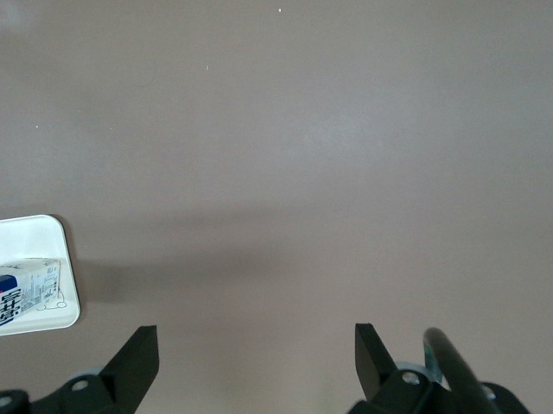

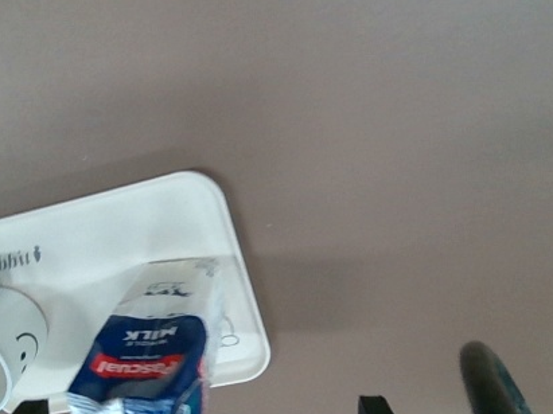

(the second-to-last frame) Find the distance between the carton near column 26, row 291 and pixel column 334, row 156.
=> Approximately 56.7 cm
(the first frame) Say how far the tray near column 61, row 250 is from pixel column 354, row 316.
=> Approximately 56.7 cm
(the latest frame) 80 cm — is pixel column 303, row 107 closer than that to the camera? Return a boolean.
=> True
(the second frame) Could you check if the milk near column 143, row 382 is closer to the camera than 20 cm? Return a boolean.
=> False
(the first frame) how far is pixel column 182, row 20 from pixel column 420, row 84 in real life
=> Approximately 42.8 cm
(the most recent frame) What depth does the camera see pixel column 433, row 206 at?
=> Approximately 46.0 cm
